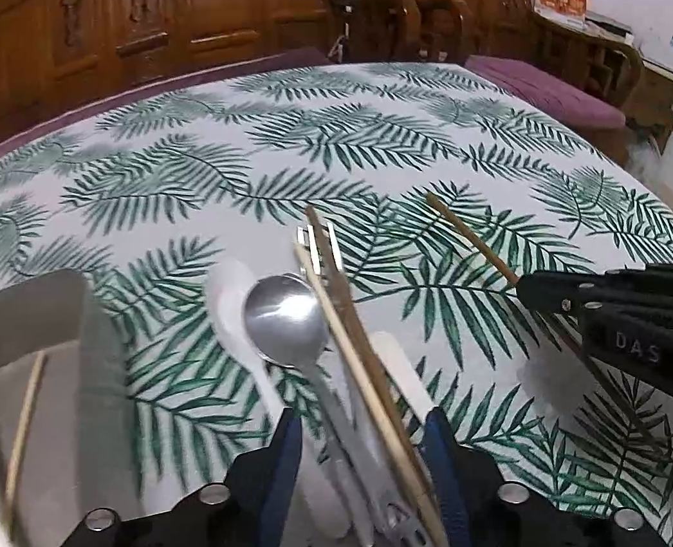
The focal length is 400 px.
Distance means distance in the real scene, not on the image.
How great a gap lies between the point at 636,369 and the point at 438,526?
0.328 feet

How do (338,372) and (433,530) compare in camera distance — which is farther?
(338,372)

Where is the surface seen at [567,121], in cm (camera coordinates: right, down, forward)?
(57.8, -41.0, 84.2)

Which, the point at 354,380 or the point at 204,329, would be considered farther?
the point at 204,329

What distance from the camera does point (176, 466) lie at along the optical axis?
15.5 cm

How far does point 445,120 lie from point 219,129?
0.849ft

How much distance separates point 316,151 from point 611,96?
1.19 meters

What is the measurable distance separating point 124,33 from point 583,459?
1.36m

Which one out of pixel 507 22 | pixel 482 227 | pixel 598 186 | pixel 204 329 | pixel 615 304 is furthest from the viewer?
pixel 507 22

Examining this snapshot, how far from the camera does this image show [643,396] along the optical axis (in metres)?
0.17

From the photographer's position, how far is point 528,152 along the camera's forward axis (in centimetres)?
38.4

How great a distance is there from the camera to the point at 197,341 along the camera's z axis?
206mm

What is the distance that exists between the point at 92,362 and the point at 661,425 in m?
0.30

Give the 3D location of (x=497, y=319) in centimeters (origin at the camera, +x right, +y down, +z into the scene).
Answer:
(9.4, 2.6, 21.6)

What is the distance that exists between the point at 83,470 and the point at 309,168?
286 millimetres

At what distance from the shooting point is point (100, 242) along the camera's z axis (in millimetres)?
274

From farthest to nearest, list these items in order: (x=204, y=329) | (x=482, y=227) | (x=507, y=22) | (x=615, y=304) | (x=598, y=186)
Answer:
(x=507, y=22) → (x=598, y=186) → (x=482, y=227) → (x=204, y=329) → (x=615, y=304)

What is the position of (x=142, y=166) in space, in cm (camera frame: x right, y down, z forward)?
(-19.7, -11.2, 36.0)

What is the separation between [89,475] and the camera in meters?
0.11

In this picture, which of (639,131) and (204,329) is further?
(639,131)

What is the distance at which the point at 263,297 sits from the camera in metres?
0.20

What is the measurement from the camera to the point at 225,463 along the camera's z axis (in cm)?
15.7

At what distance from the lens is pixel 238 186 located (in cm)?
31.8
